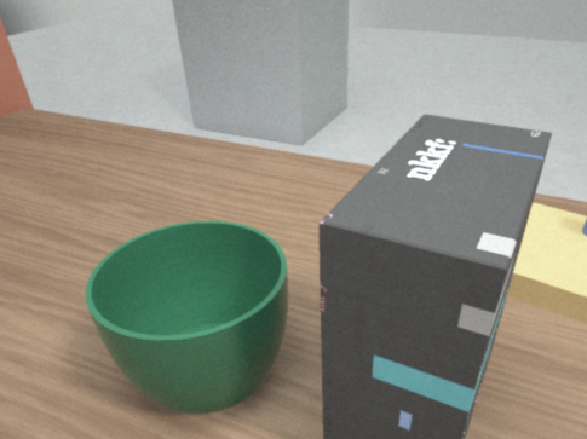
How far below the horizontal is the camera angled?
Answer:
about 31°
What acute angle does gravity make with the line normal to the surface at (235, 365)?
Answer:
about 85°
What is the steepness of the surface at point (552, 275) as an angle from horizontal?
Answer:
about 0°
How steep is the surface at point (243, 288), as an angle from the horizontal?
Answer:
about 76°
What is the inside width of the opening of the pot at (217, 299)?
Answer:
about 10.8 cm
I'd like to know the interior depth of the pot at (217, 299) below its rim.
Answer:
about 7.8 cm
